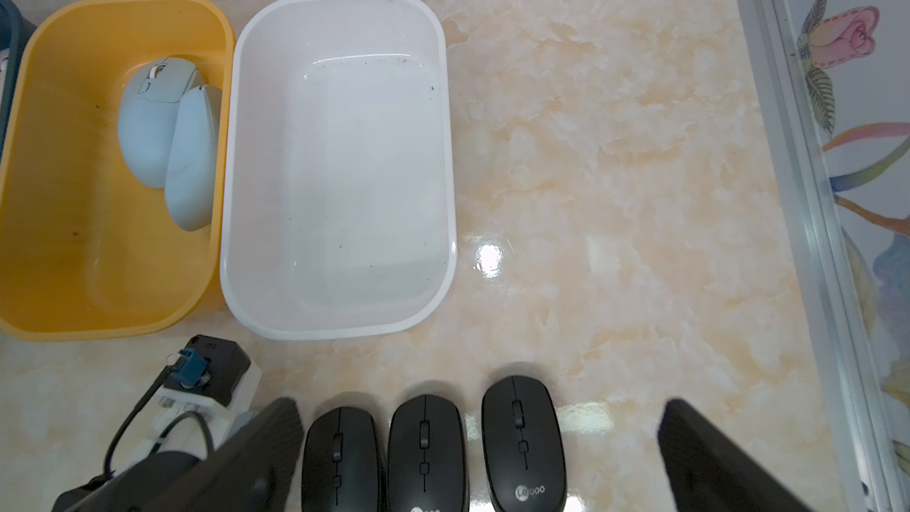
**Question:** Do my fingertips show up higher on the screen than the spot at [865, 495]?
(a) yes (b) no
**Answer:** (a)

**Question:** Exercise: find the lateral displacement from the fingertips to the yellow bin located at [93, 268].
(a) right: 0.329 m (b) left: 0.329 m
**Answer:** (b)

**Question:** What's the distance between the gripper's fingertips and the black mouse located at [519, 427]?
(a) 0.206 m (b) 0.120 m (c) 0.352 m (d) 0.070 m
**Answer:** (a)

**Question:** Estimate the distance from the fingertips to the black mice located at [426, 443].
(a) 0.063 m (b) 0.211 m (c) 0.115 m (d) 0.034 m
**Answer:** (b)

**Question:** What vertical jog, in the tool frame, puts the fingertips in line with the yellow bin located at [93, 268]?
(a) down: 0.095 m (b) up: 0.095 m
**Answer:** (a)

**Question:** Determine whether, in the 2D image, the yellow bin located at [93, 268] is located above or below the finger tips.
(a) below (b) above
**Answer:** (b)

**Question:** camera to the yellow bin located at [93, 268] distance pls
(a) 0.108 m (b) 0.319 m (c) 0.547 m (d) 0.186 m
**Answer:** (b)

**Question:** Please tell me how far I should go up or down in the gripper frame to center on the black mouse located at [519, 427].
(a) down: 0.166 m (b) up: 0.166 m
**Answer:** (a)

